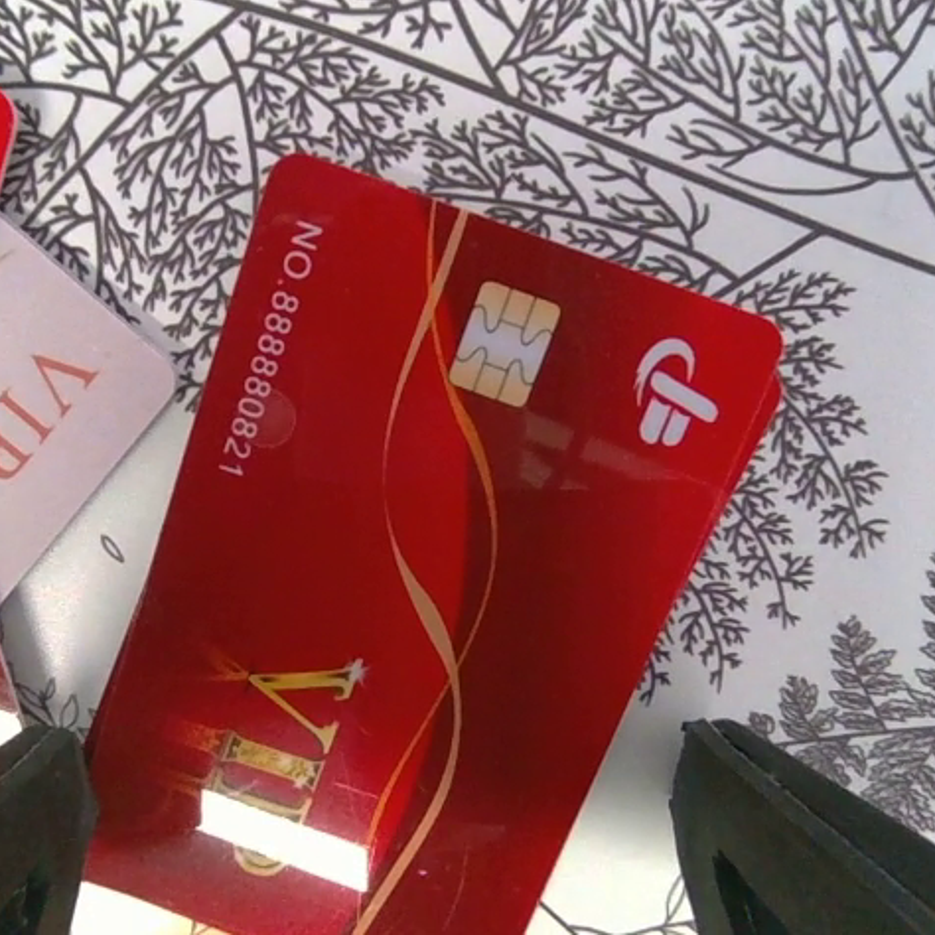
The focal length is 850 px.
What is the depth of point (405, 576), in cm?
9.0
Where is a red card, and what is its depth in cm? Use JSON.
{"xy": [482, 423], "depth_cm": 8.6}
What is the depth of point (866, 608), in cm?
9.2
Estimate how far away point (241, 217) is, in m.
0.085
